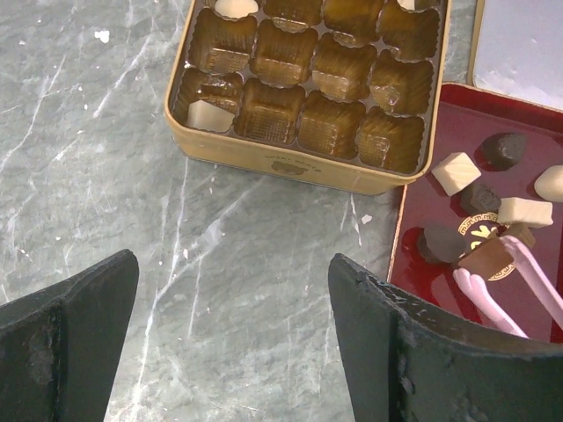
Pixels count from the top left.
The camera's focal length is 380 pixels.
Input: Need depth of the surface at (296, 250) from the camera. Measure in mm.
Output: Around 298 millimetres.
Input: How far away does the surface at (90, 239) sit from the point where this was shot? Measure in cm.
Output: 27.3 centimetres, roughly.
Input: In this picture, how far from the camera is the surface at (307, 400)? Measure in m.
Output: Estimated at 0.283 metres.
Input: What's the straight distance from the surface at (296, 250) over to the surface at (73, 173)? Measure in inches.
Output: It's about 7.1 inches.
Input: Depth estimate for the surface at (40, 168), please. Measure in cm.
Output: Its depth is about 27.4 centimetres.
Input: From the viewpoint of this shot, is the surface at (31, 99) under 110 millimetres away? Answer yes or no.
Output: No
